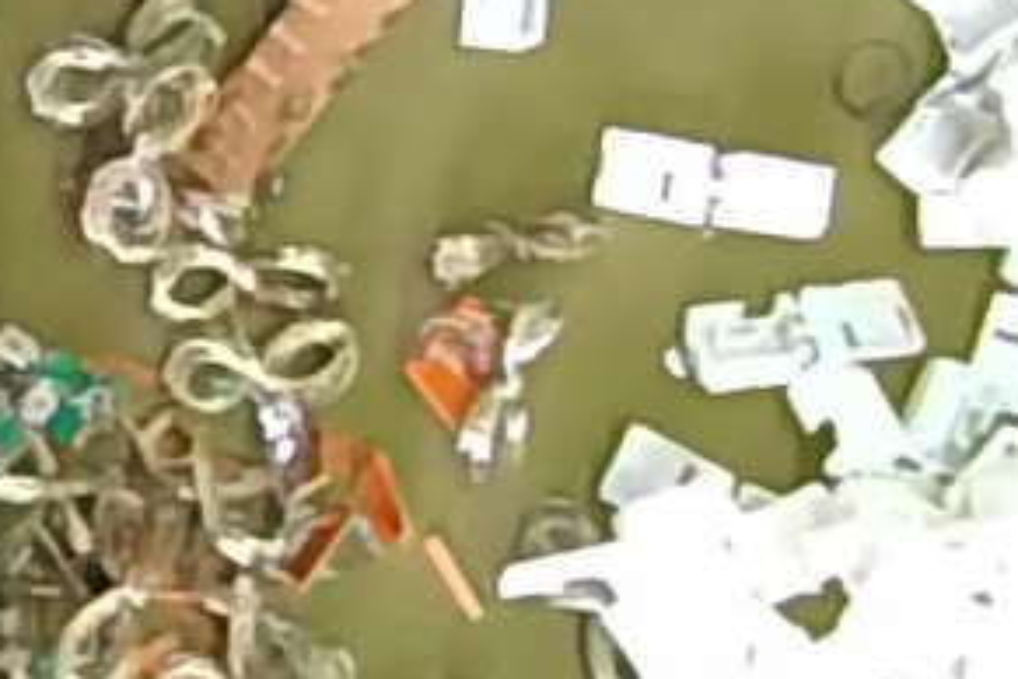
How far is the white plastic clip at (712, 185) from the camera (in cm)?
50.7
